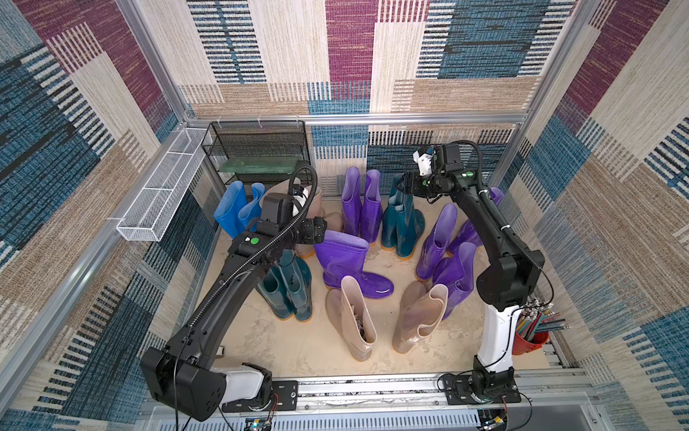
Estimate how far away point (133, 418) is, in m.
0.711
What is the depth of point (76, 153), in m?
0.572
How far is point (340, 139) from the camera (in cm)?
105.2
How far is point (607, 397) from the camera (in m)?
0.719
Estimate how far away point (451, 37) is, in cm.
78.0
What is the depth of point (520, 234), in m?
1.057
